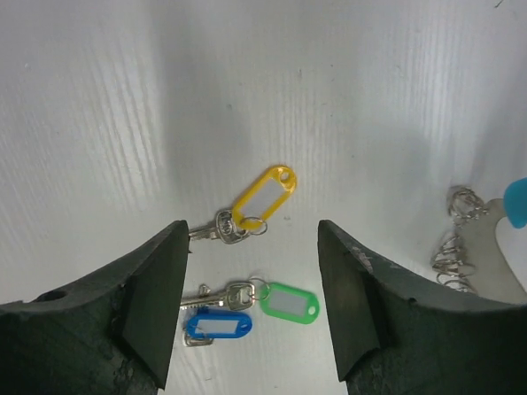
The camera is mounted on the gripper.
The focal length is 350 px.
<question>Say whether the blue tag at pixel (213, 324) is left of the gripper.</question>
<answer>yes</answer>
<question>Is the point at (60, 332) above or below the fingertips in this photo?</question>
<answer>below</answer>
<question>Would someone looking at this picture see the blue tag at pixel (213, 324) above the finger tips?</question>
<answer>no</answer>
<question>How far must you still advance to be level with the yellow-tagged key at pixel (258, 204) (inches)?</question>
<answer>approximately 1.9 inches</answer>
